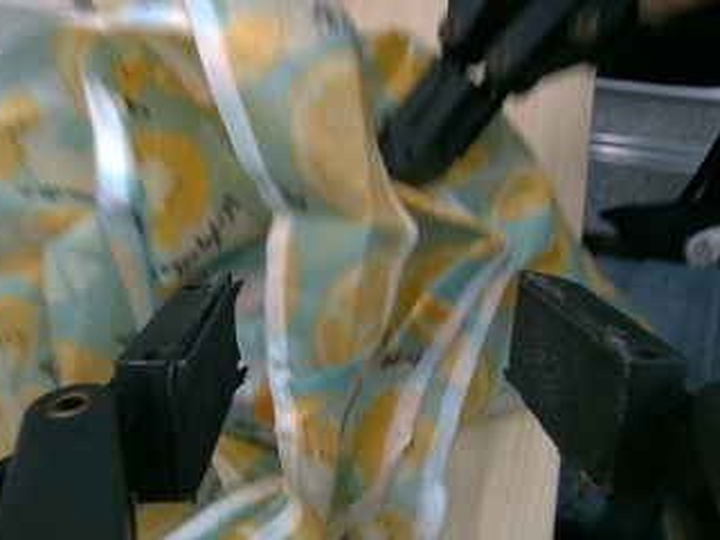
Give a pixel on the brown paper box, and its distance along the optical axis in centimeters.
The camera can't see the brown paper box from here.
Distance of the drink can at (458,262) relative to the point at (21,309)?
I'd need a view that shows the drink can, and this one doesn't.
